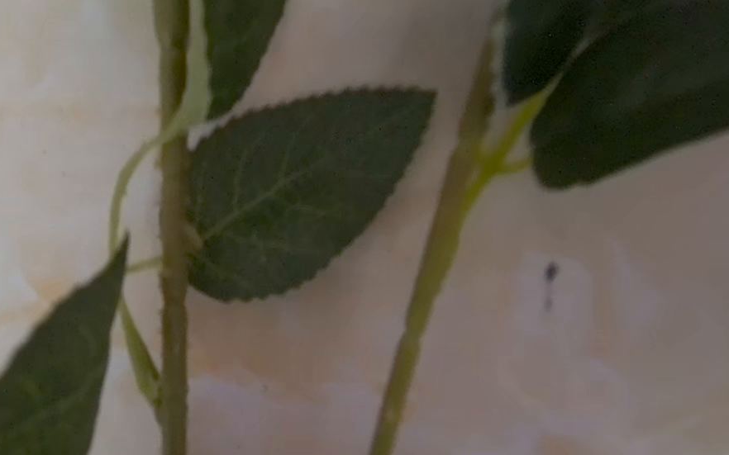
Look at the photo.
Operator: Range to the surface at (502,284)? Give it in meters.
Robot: 0.105 meters
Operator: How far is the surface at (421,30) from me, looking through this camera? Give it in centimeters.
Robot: 10.2 centimeters
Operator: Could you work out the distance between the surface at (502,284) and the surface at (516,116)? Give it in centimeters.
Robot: 2.7 centimeters
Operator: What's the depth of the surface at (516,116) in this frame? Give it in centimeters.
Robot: 10.4 centimeters
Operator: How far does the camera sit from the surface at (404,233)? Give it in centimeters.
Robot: 10.1 centimeters
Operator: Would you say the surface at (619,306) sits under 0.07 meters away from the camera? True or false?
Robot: False
